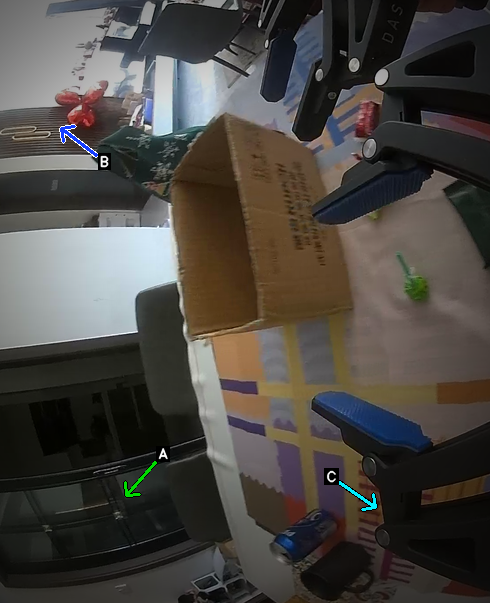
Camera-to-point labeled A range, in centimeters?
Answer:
116.7 cm
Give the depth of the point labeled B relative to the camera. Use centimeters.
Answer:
168.1 cm
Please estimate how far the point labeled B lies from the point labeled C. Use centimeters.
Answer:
301.3 cm
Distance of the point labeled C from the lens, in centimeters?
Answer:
26.1 cm
